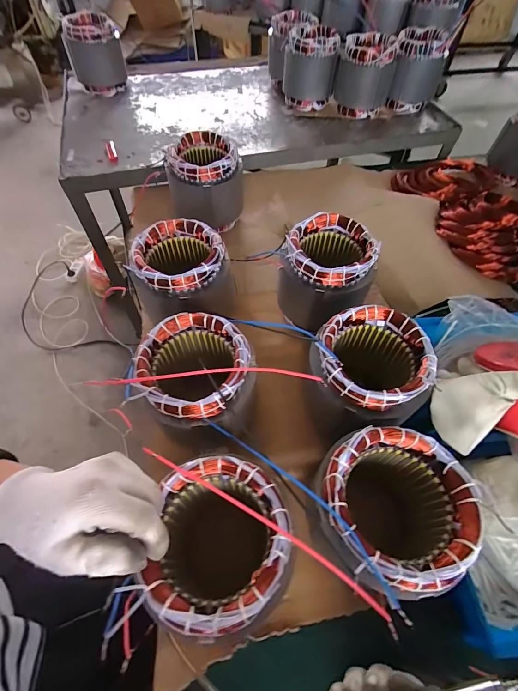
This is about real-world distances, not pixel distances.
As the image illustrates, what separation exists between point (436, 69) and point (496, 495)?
1212mm

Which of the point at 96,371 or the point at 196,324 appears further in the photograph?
the point at 96,371

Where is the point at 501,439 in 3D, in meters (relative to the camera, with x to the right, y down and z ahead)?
(0.312, 0.120, 0.424)

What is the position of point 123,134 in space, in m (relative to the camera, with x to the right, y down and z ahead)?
(-0.388, -0.606, 0.947)

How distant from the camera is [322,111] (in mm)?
1075

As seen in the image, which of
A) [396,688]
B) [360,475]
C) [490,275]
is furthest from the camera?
[490,275]

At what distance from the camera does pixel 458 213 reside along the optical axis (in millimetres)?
753

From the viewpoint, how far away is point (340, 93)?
1051mm

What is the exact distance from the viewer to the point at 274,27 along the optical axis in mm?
1090

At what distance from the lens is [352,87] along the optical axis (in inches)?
39.84

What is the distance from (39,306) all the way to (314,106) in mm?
1529

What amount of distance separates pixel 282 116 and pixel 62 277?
1.405m

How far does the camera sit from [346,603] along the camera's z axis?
0.391 meters

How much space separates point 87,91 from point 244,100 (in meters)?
0.518

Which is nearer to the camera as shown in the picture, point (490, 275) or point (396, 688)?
point (396, 688)

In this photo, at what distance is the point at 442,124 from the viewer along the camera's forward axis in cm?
104.1

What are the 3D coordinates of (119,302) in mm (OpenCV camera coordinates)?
(-731, -223, 1723)

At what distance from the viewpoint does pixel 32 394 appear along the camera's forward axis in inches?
54.50

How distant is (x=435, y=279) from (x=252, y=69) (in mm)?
1160

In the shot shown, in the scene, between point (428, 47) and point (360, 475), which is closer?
point (360, 475)

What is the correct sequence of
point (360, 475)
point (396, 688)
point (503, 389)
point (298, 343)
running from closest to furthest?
point (396, 688) < point (503, 389) < point (360, 475) < point (298, 343)

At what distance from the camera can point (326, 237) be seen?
58.1cm

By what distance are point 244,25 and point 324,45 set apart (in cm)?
115.3
